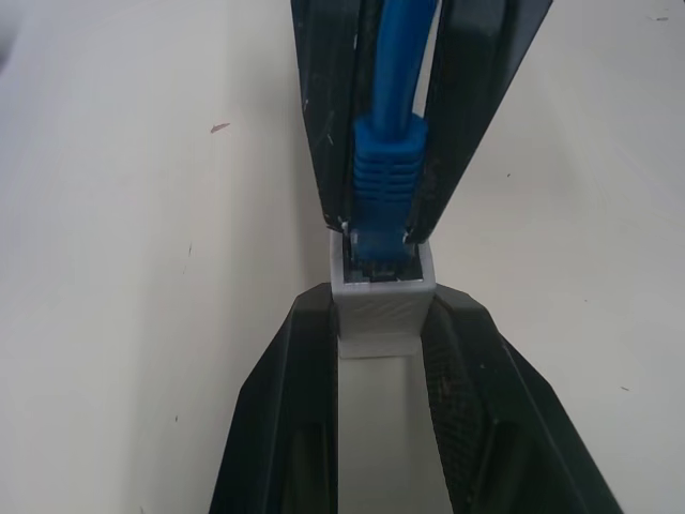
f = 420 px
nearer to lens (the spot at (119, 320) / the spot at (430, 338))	The spot at (430, 338).
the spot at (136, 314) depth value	4.4 inches.
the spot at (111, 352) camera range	4.2 inches.
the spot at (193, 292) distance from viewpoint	4.5 inches.
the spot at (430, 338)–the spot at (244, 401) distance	1.5 inches.
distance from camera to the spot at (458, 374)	2.7 inches.
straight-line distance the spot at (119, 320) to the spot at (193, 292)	0.8 inches.
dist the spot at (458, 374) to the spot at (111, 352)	3.4 inches.
